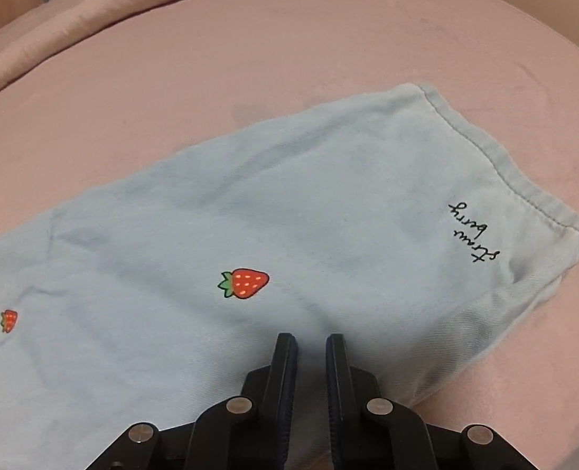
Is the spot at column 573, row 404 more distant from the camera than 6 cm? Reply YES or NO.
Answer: YES
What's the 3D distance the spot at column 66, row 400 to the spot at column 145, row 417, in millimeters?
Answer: 43 mm
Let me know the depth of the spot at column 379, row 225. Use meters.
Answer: 0.133 m
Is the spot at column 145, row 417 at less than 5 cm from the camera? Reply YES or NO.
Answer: NO
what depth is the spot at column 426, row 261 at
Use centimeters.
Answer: 12.1 cm
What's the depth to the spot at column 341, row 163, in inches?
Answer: 6.1 in
